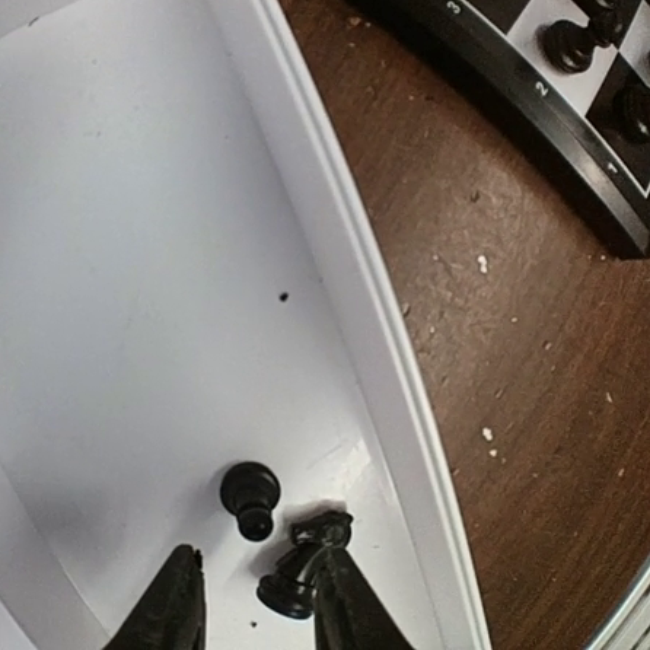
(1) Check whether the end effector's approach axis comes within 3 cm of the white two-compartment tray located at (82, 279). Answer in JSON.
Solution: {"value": false}
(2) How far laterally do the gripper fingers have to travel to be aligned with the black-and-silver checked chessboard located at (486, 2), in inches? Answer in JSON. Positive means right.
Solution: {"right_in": 2.3}
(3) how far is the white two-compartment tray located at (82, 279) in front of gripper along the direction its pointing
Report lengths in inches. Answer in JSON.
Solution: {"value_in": 1.8}
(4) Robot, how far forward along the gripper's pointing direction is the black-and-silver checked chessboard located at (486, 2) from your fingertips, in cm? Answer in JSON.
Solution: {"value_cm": 6.5}
